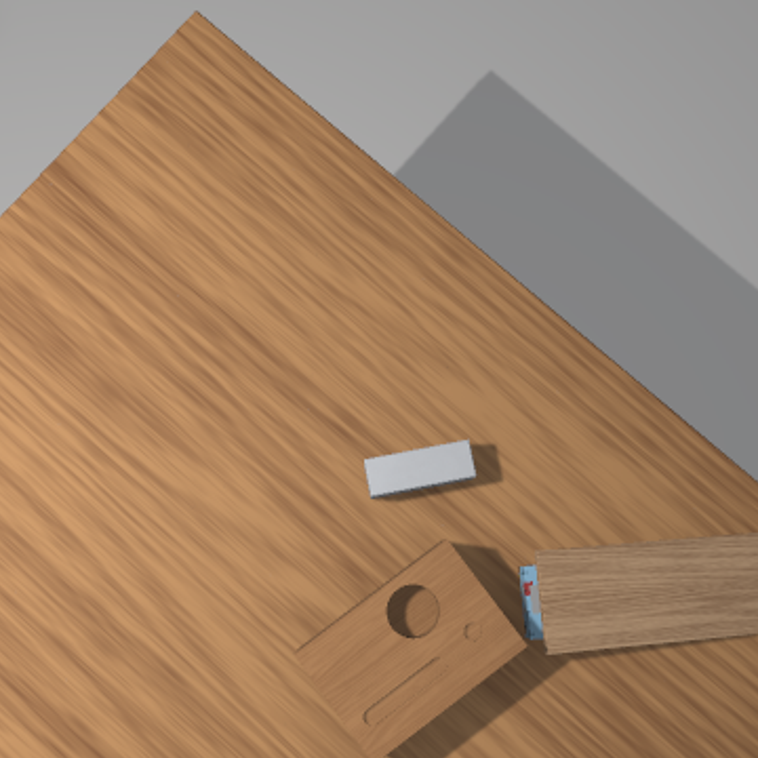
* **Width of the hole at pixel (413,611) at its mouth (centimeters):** 4
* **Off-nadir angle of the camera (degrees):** 11
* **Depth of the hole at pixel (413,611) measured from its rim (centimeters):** 2
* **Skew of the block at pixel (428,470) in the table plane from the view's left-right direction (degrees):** 11
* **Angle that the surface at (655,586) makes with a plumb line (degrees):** 82
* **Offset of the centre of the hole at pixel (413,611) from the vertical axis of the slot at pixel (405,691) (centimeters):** 6
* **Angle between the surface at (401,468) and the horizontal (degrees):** 0
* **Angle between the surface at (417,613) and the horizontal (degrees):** 0
